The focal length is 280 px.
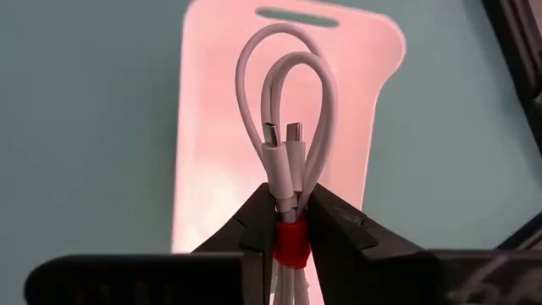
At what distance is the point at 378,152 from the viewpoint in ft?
0.880

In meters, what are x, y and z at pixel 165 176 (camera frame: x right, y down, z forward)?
(-0.089, 0.021, 0.237)

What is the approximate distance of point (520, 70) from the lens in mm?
286

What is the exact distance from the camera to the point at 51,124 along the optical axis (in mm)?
215

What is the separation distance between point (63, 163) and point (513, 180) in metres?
0.451

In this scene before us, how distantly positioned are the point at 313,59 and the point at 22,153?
0.788 feet

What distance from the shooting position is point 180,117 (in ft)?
0.755

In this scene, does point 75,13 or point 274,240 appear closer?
point 274,240

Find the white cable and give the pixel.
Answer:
(288, 161)

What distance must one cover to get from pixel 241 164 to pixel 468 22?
10.46 inches

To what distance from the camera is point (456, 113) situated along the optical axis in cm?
28.3

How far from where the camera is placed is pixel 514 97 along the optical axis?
295 millimetres

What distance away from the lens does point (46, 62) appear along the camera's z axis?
209 millimetres

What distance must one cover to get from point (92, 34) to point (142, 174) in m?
0.116

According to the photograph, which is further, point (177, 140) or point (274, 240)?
point (177, 140)

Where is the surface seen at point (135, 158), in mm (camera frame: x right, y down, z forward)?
(-112, 5, 229)

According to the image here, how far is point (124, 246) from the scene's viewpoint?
0.784ft

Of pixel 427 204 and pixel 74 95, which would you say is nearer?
pixel 74 95
